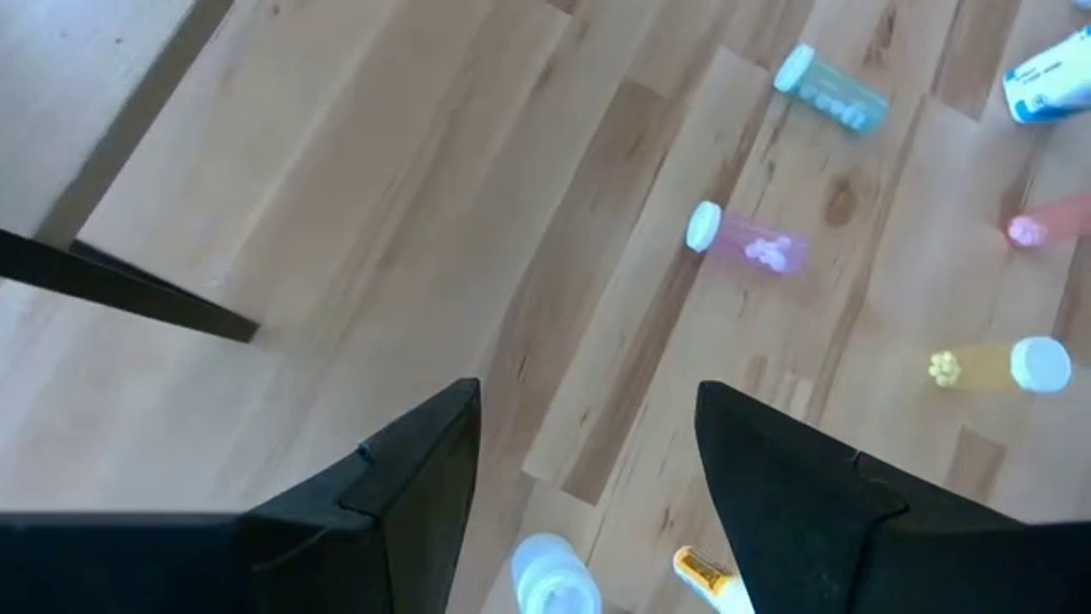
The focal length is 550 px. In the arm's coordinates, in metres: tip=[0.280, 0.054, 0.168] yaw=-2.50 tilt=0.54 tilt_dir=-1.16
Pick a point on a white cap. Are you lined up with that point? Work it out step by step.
White cap: pixel (1040, 355)
Where the gripper would land: (522, 412)
Offset right in the picture ≈ 0.249 m
Offset up in the picture ≈ 0.025 m
Picture right, in the arm's axes = (cos(yaw), sin(yaw)) = (cos(-2.50), sin(-2.50)) = (-0.801, -0.598)
Picture up, in the arm's axes = (-sin(yaw), cos(yaw)) = (0.598, -0.801)
Move = offset right × picture right + offset up × picture up = 0.249 × (-0.801, -0.598) + 0.025 × (0.598, -0.801) = (-0.184, -0.169) m
New position = tip + move = (0.280, 0.054) + (-0.184, -0.169) = (0.096, -0.115) m
Distance to move = √((-0.184)² + (-0.169)²) = 0.250 m
Lined up (within 0.02 m)? 0.250 ≥ 0.02, so no
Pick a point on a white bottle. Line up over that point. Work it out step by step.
White bottle: pixel (551, 577)
Where the gripper would land: (522, 412)
Offset right in the picture ≈ 0.007 m
Offset up in the picture ≈ -0.068 m
Picture right, in the arm's axes = (cos(yaw), sin(yaw)) = (cos(-2.50), sin(-2.50)) = (-0.801, -0.598)
Picture up, in the arm's axes = (-sin(yaw), cos(yaw)) = (0.598, -0.801)
Move = offset right × picture right + offset up × picture up = 0.007 × (-0.801, -0.598) + (-0.068) × (0.598, -0.801) = (-0.046, 0.050) m
New position = tip + move = (0.280, 0.054) + (-0.046, 0.050) = (0.234, 0.104) m
Distance to move = √((-0.046)² + 0.050²) = 0.068 m
Lined up before the move (within 0.02 m)? 0.068 ≥ 0.02, so no
